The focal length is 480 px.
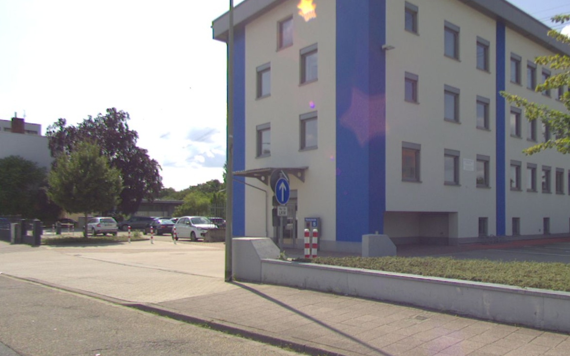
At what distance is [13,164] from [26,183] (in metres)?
3.29

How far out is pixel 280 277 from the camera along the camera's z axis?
9971 mm

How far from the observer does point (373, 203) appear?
19186 mm

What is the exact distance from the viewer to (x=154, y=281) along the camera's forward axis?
11221 millimetres

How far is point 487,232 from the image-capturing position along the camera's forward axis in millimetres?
24340

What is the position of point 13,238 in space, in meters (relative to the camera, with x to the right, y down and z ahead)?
(-14.94, 3.38, 29.00)

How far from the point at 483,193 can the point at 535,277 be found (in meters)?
19.3

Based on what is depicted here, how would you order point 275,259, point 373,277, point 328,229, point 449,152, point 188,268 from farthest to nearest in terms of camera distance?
point 449,152 → point 328,229 → point 188,268 → point 275,259 → point 373,277

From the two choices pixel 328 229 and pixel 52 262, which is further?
pixel 328 229

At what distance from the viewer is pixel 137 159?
6171 cm

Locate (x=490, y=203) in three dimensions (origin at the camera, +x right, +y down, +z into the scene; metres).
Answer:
(10.99, 1.27, 24.51)

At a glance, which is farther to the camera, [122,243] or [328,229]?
[122,243]

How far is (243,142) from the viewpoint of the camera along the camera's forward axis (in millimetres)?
27038

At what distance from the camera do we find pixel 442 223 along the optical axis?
78.1ft

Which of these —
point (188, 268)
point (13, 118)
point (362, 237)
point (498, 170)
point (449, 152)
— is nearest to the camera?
point (188, 268)

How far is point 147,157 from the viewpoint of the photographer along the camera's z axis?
6340 cm

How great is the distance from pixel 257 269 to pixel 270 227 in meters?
13.9

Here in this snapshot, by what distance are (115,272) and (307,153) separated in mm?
10972

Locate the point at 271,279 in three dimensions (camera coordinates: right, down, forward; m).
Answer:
(-0.26, 2.08, 10.17)

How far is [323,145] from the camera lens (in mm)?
21483

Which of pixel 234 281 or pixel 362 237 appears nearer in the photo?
pixel 234 281

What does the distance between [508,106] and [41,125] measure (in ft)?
223

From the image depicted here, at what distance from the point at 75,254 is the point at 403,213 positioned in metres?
15.0
